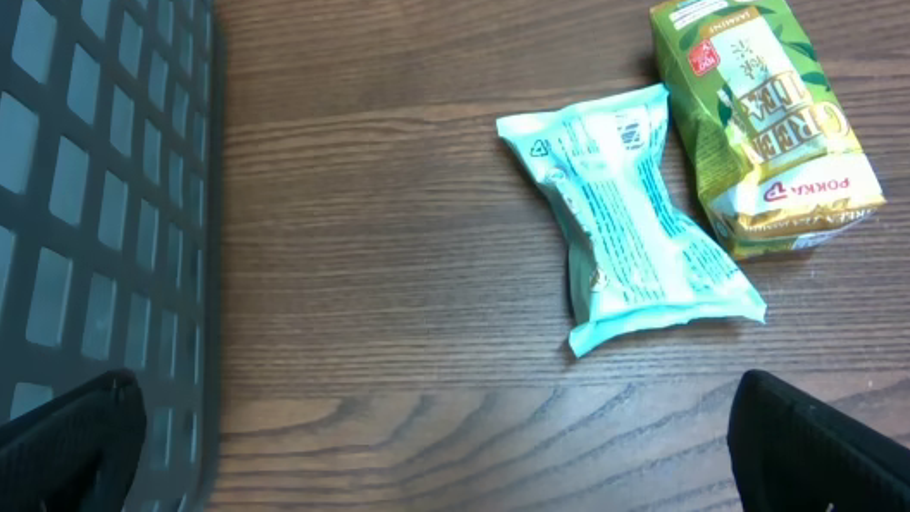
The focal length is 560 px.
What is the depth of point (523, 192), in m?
0.30
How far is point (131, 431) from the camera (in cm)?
8.5
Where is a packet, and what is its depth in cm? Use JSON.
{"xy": [655, 278], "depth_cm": 23.5}
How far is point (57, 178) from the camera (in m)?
0.16
